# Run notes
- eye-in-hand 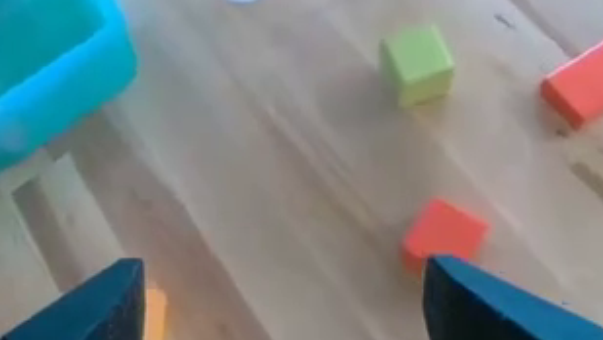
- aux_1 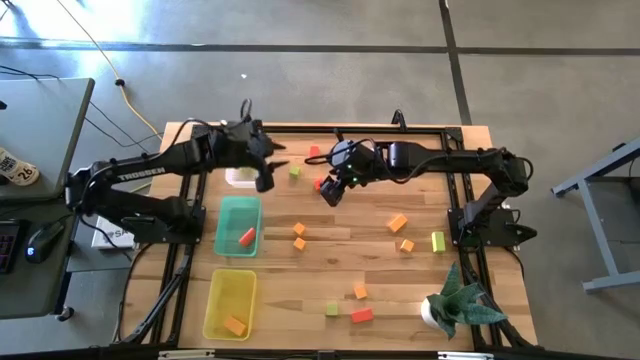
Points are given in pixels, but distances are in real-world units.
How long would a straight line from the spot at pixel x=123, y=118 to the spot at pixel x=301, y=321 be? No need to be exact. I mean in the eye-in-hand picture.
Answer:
17 cm.
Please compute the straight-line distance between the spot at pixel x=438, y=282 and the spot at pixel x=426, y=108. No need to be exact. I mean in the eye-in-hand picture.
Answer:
28 cm.
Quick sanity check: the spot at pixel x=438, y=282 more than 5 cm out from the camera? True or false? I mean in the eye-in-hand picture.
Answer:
True.
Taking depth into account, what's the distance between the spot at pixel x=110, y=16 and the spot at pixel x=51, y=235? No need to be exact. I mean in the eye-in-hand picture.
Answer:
13 cm.
